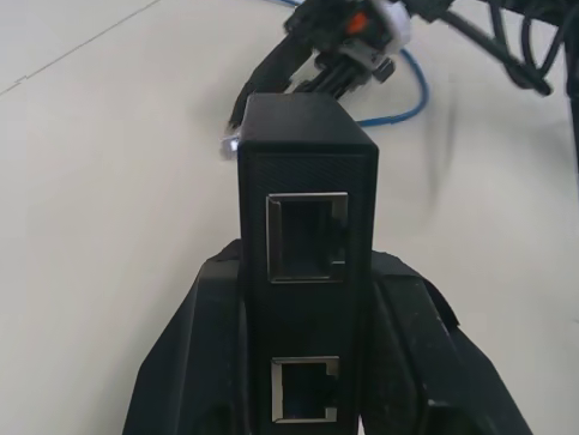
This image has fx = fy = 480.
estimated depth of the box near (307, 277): 72 millimeters
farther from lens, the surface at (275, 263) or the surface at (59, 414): the surface at (59, 414)
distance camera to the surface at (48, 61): 323 millimeters
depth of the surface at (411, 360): 63 millimeters
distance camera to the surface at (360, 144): 69 millimeters
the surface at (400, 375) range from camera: 63 millimeters
